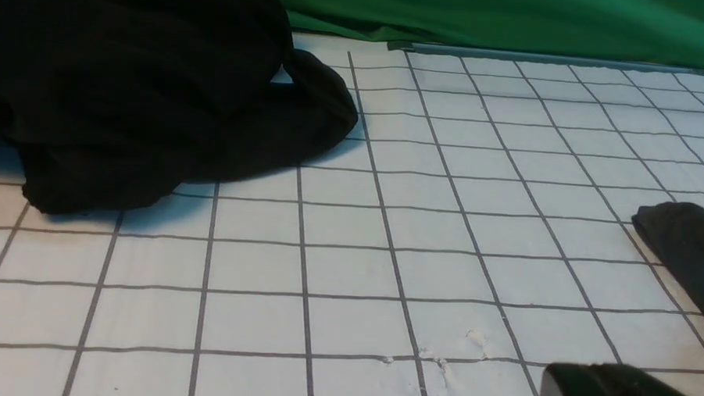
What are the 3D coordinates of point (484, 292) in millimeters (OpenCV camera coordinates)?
(67, 48, 356)

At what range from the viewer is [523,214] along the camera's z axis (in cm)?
41.9

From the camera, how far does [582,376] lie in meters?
0.107

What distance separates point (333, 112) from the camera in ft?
1.501

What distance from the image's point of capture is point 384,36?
2.004ft

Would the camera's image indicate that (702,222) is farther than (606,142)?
No

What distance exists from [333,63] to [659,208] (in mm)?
265

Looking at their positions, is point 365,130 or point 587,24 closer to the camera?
point 365,130

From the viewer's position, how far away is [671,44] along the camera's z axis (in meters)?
0.635

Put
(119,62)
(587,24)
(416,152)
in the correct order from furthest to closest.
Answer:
1. (587,24)
2. (416,152)
3. (119,62)

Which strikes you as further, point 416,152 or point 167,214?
point 416,152

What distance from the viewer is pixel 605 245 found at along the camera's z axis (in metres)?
0.405

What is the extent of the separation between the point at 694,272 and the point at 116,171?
30.2cm

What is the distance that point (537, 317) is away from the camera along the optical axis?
1.141 ft

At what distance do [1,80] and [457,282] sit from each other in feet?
0.809

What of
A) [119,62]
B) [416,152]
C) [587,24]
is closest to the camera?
[119,62]

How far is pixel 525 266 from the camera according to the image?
1.243ft

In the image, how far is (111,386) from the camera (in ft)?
0.902

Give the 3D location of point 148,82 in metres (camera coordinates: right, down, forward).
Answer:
(-0.102, -0.058, 0.356)

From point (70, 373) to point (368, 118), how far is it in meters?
0.278

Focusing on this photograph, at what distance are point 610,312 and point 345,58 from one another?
30.4cm

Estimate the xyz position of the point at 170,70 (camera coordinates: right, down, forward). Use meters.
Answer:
(-0.093, -0.065, 0.363)

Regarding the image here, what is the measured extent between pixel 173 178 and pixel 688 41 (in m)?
0.489
